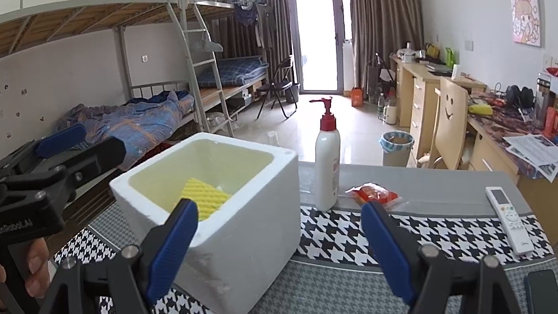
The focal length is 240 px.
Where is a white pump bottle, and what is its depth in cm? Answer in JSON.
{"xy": [328, 168], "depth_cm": 38.2}
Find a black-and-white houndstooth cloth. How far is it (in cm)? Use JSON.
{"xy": [428, 235], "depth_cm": 31.9}
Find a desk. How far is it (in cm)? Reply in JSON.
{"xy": [338, 282], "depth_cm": 27.7}
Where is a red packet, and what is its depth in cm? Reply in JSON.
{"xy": [373, 194], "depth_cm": 40.7}
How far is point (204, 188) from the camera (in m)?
0.291
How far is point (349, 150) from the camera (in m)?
2.183
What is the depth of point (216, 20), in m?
3.874
